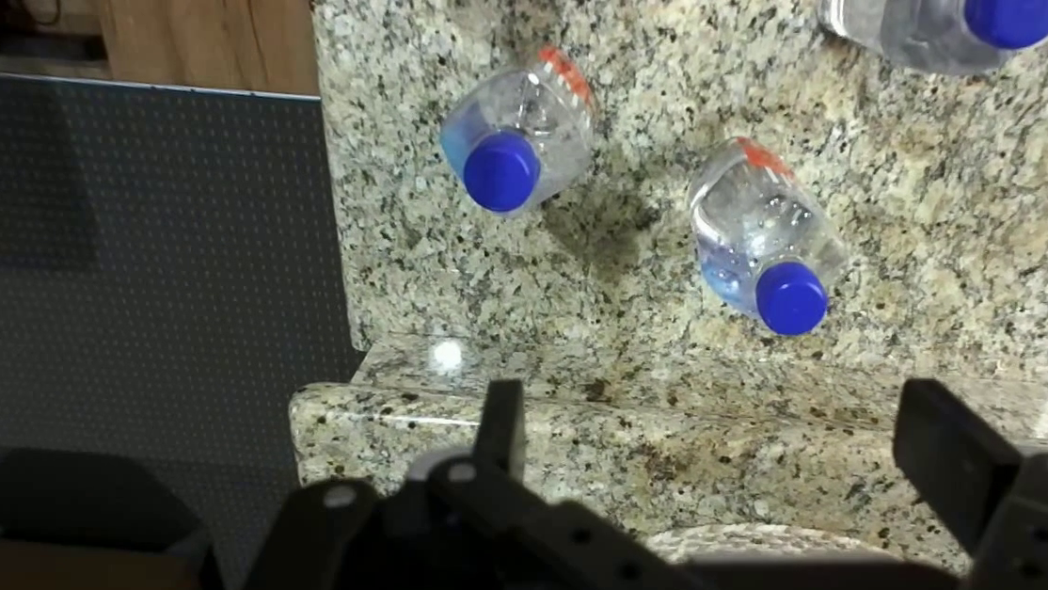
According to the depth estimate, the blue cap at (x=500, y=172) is 0.289 meters from the camera.
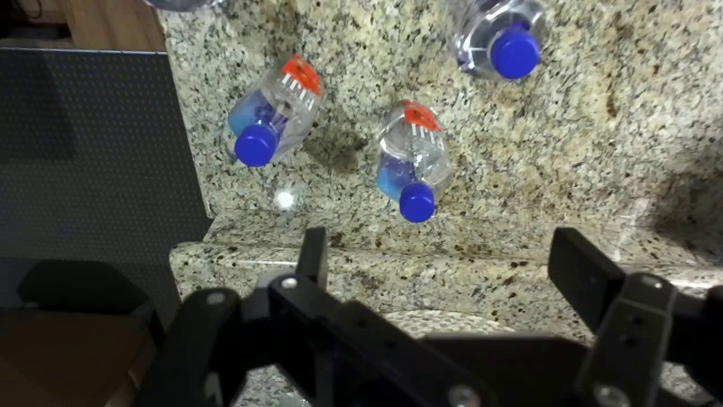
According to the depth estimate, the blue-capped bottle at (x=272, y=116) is 0.351 meters from the camera.
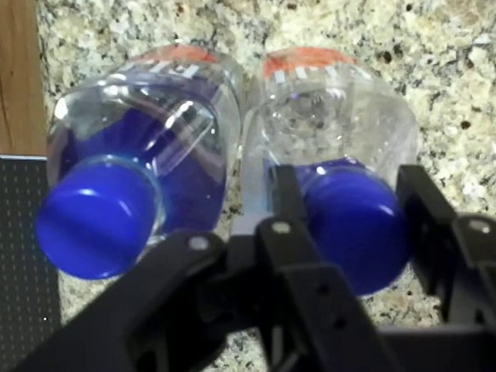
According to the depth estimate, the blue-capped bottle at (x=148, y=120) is 0.183 meters from the camera.
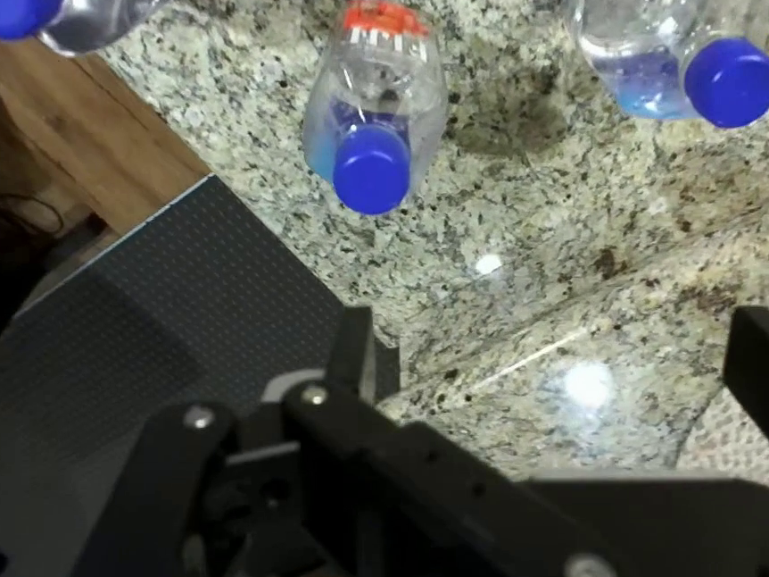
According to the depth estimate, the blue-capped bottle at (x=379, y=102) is 0.288 meters from the camera.
